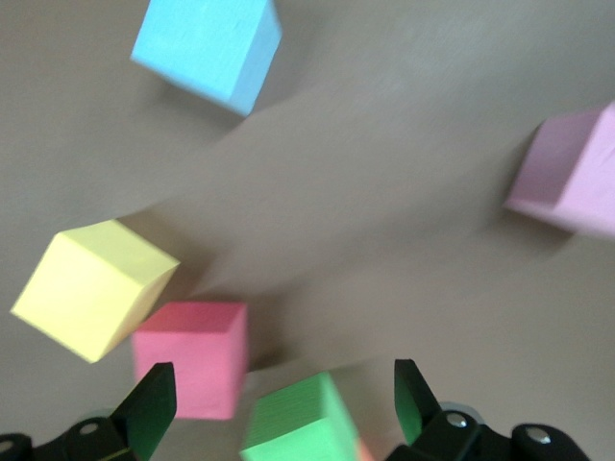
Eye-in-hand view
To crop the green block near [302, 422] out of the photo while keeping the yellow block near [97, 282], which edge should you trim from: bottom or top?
bottom
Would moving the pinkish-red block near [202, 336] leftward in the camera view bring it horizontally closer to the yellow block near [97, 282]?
yes
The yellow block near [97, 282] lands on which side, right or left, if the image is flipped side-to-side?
right
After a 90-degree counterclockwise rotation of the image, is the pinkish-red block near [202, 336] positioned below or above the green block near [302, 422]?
below
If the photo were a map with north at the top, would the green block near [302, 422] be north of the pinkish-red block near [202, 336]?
no
